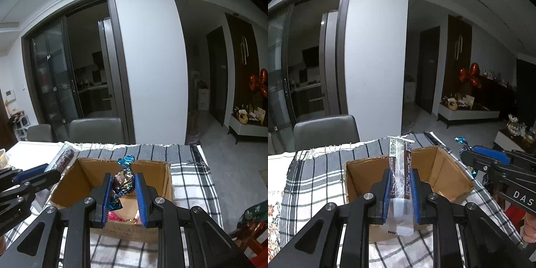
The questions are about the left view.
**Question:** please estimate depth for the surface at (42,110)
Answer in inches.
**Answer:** 66.3 inches.

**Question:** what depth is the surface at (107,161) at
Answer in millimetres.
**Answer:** I'd estimate 292 millimetres.

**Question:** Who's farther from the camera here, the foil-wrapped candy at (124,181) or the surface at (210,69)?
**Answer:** The surface at (210,69) is more distant.

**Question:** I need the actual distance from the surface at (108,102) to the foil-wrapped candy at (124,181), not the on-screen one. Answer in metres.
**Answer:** I get 3.429 metres.

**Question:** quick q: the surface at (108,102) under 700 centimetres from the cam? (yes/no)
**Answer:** yes

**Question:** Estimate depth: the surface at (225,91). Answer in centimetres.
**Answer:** Somewhere near 200.6 centimetres.

